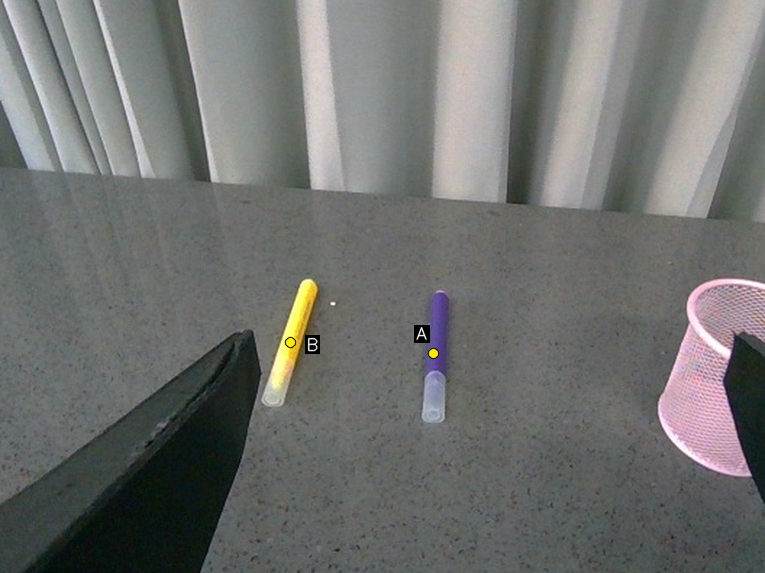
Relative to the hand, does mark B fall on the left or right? left
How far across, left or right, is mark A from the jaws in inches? 0.3 in to the left
